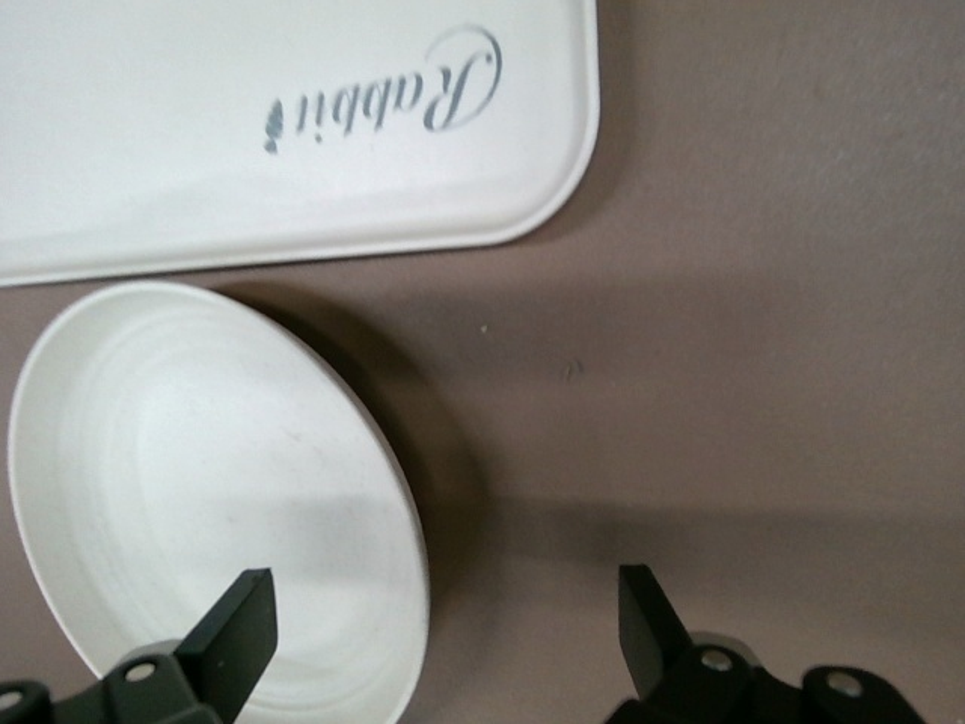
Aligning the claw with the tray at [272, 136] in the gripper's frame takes 0.061m left and 0.132m up.
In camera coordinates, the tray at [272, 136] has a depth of 0.195m.
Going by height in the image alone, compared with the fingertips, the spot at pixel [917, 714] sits lower.
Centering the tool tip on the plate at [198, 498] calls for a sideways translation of 0.108m left.
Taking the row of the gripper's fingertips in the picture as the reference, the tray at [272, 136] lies above it.
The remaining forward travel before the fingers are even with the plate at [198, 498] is 0.077m.
